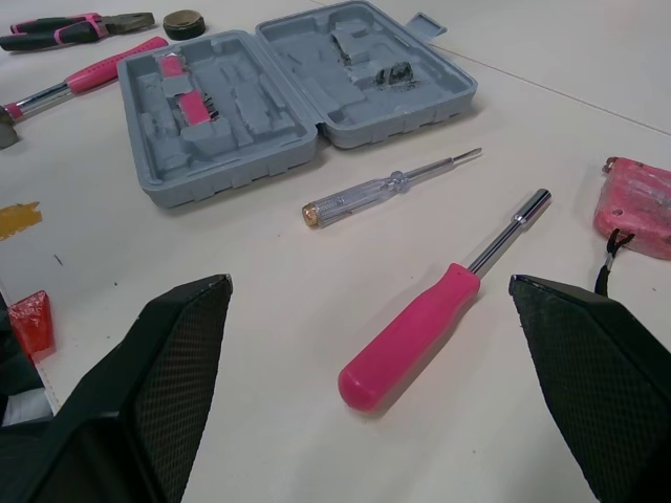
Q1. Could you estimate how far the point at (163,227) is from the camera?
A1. I'd say 0.25 meters.

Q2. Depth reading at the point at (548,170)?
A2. About 0.26 meters.

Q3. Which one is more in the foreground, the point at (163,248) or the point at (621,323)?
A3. The point at (621,323) is closer to the camera.

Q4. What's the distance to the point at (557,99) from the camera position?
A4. Estimated at 0.31 meters.

